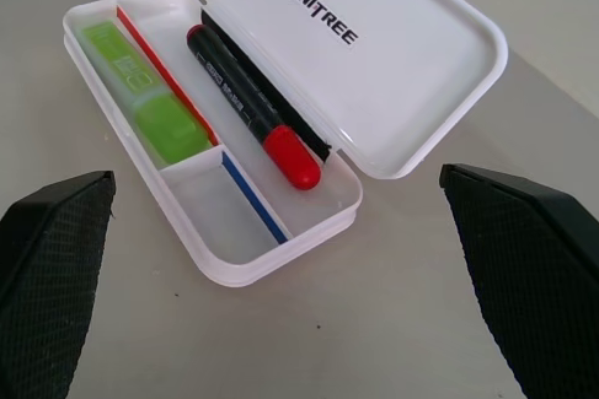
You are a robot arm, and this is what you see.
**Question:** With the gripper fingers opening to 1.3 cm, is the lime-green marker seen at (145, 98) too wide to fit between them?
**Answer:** Yes

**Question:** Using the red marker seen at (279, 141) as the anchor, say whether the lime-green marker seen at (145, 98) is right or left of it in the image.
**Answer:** Left

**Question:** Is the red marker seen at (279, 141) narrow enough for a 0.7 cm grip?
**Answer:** No

